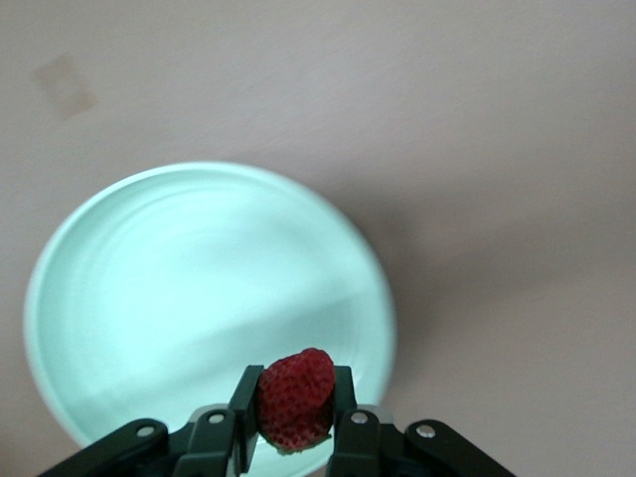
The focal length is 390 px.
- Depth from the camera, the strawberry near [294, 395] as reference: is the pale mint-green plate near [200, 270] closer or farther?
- farther
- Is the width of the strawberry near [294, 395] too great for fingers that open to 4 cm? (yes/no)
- no
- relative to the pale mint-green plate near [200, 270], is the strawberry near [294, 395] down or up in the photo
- down
